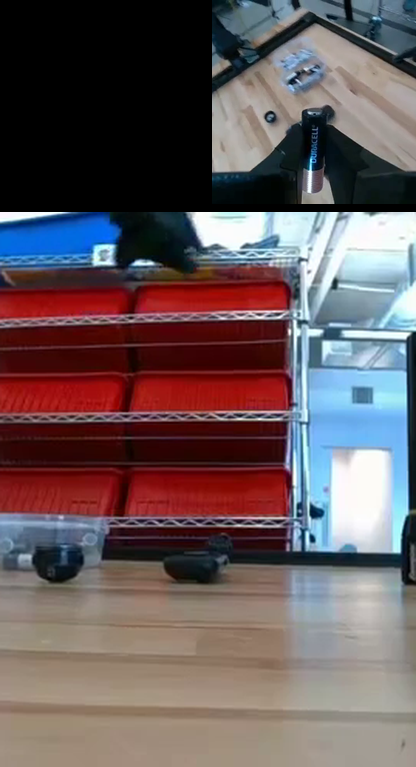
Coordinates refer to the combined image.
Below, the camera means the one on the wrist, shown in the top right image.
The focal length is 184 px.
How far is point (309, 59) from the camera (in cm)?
64.1
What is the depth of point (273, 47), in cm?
75.1
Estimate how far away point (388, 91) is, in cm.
46.9
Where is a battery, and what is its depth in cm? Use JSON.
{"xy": [312, 153], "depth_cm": 9.3}
